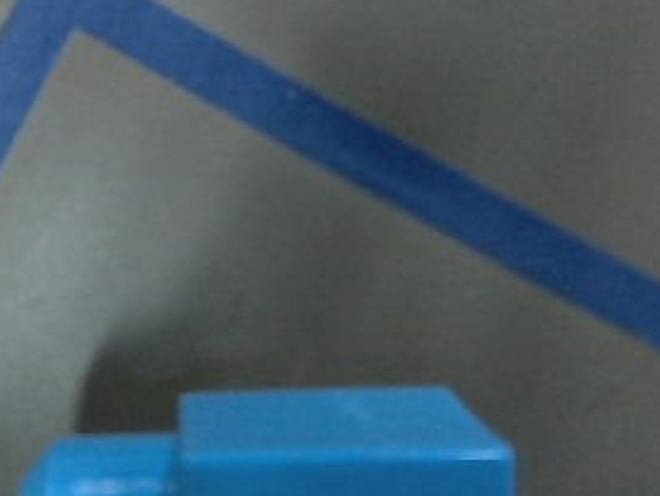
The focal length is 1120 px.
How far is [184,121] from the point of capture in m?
0.179

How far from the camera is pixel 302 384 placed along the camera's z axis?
0.606ft

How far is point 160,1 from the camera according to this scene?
17.7 centimetres

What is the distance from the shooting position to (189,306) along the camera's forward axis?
0.593 ft

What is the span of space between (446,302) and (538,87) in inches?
1.50

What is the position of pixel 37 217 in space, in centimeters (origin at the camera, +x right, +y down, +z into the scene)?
(-4.7, -0.5, 17.5)

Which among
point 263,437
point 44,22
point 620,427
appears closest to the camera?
point 263,437

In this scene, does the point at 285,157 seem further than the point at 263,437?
Yes

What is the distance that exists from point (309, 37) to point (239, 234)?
0.111 ft

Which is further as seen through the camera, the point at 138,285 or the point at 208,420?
the point at 138,285

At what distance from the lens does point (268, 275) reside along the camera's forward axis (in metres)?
0.183

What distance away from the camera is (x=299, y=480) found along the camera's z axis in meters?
0.125

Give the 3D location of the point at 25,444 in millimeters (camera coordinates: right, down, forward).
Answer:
(-49, 32, 177)

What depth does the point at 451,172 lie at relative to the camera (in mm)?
187

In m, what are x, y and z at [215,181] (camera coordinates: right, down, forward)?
(-0.019, -0.011, 0.180)

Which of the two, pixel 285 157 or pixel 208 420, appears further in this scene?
pixel 285 157

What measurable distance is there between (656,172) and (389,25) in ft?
0.167

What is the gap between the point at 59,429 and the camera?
178 millimetres

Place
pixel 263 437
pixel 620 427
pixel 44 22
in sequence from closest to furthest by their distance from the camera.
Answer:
pixel 263 437 < pixel 44 22 < pixel 620 427

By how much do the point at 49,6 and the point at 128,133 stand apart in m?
0.024

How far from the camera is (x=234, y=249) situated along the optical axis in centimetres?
18.1

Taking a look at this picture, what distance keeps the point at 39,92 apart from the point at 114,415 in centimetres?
5.4

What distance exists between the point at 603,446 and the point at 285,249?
0.063 meters
